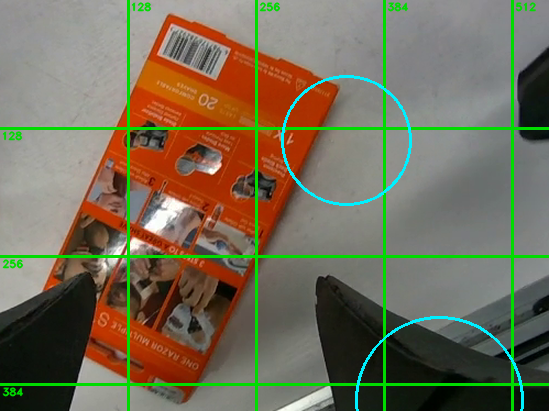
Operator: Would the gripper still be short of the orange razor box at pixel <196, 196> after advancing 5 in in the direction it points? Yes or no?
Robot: no
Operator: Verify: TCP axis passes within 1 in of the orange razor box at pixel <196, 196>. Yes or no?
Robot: no
